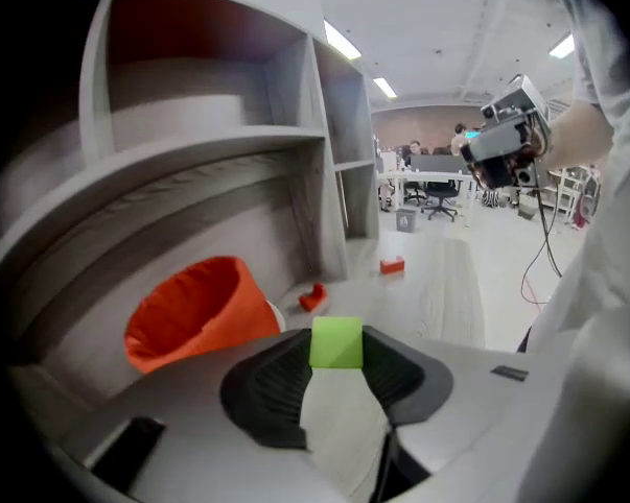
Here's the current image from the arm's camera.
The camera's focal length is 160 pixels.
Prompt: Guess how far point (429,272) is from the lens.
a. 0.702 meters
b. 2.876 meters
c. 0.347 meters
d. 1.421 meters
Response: c

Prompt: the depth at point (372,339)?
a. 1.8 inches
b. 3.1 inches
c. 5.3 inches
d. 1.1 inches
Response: b

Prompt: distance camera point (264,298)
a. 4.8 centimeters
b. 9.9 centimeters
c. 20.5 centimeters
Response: c

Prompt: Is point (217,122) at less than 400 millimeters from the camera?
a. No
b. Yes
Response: b

